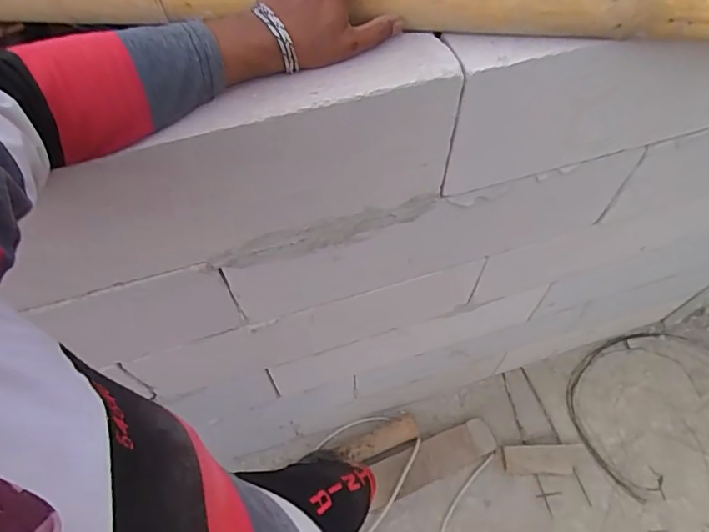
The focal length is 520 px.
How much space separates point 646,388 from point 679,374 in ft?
0.363

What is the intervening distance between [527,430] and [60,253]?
4.242ft

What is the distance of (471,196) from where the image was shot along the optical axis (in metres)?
0.672

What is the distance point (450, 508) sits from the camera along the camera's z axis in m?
1.362

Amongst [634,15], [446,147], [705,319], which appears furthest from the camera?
[705,319]

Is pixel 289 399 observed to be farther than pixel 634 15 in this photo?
Yes

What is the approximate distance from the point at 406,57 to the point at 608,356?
1320mm

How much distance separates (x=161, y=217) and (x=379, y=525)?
3.641 ft

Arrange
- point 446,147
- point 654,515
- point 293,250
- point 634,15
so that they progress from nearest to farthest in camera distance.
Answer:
point 634,15, point 446,147, point 293,250, point 654,515

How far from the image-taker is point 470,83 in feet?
1.667

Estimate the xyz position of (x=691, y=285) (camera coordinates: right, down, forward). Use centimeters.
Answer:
(85.9, 5.0, 133.9)

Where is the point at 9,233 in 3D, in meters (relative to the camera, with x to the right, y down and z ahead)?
(-0.218, -0.020, 0.332)

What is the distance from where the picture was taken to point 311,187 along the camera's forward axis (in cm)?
55.8

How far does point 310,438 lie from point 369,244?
905 mm

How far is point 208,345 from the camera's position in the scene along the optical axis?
0.796 metres

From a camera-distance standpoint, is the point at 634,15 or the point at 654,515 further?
the point at 654,515

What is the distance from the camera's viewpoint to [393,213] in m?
0.651

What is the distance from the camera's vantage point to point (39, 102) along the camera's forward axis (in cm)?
37.7

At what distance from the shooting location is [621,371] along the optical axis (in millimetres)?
1506

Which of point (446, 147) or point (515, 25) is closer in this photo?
point (515, 25)

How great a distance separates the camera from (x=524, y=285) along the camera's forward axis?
1.006 meters

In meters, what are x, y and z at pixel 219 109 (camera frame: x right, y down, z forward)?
(-0.120, -0.139, 0.466)

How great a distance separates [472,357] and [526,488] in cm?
40.1
